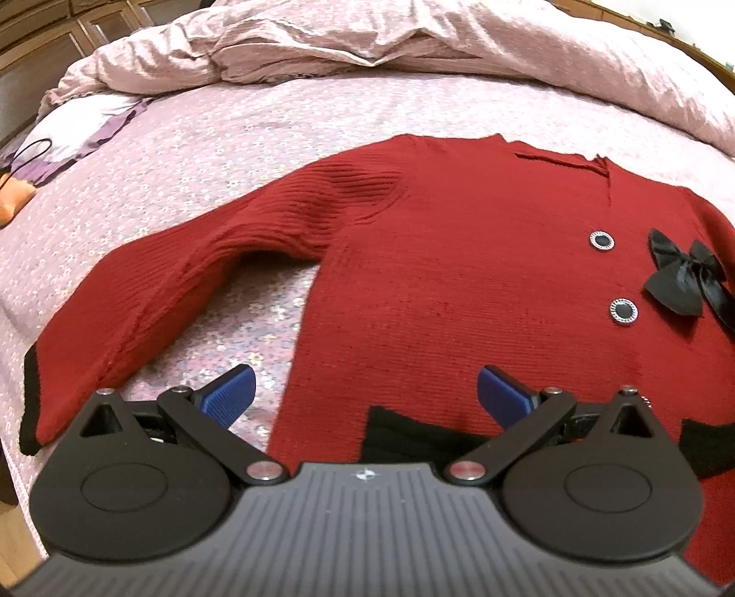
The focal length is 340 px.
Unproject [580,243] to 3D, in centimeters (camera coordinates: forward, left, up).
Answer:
(23.5, -17.1, 3.6)

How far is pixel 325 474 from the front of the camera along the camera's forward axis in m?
0.059

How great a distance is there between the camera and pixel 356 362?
0.584 feet

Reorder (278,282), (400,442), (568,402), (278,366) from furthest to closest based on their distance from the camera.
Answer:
(278,282)
(278,366)
(400,442)
(568,402)

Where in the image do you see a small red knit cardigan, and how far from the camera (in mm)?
[460, 276], 214 mm

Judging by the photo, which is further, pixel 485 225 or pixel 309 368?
pixel 485 225

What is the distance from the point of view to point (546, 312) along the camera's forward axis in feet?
0.639

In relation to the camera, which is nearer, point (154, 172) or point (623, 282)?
point (623, 282)

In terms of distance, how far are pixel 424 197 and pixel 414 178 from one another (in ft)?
0.079

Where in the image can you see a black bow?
[685, 280]

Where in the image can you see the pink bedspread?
(230, 152)

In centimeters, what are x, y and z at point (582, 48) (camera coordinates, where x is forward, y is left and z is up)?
(42.9, -40.3, 45.1)

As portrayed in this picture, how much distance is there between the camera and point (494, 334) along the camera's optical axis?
0.187 metres

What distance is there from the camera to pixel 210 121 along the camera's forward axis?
1.428ft

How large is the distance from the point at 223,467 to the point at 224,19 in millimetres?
814

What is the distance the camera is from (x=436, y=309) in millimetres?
197

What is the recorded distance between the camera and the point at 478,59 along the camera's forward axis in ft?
1.631

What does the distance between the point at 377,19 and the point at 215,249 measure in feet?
1.933

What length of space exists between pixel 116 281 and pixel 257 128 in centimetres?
29.4

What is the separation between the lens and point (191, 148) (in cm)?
38.0
